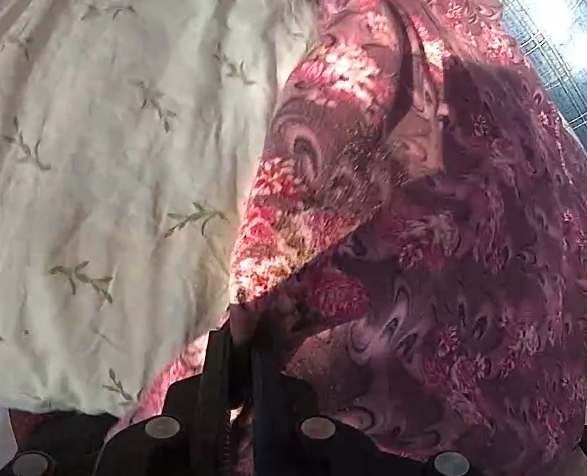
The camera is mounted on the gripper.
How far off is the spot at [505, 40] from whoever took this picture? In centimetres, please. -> 39.4 cm
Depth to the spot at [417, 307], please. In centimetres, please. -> 17.8 cm
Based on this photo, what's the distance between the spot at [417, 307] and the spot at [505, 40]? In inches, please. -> 14.6 in
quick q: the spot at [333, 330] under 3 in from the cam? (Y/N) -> N
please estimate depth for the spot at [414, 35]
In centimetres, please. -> 25.1 cm
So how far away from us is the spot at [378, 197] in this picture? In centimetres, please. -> 18.4 cm
